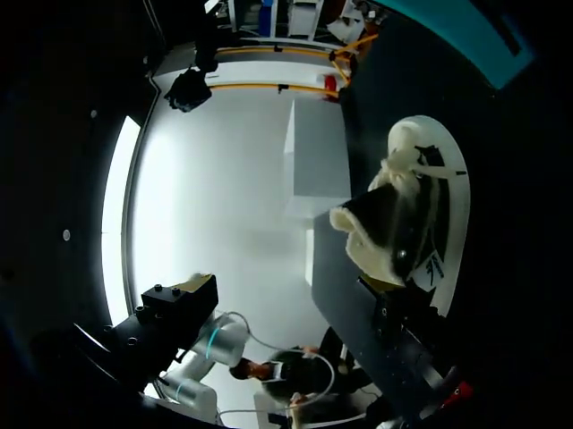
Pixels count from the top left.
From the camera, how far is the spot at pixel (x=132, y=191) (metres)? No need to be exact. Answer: 1.6
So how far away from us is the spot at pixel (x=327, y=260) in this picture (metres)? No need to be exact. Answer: 0.6
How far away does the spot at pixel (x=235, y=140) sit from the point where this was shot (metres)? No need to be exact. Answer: 1.7
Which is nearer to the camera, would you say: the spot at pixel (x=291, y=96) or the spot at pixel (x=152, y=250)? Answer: spot at pixel (x=152, y=250)
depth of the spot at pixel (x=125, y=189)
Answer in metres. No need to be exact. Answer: 1.6
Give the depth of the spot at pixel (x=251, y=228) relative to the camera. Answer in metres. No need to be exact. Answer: 1.6
